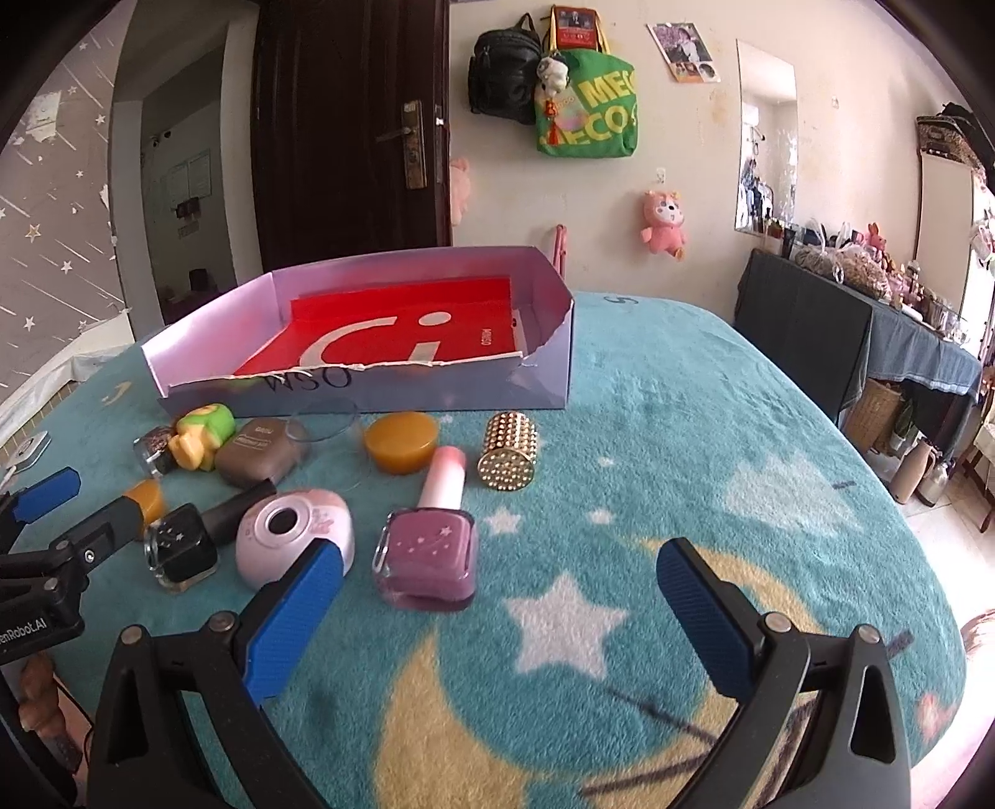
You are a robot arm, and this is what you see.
- depth at the black polish bottle near (186, 547) (millimetres): 114
- camera-nearest of the lilac box and the brown case: brown case
- farther one between the yellow-green toy and the dark side table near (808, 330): dark side table
- viewer distance to the gold studded cylinder (millimetres): 162
- the purple polish bottle near (430, 547) width (millimetres): 33
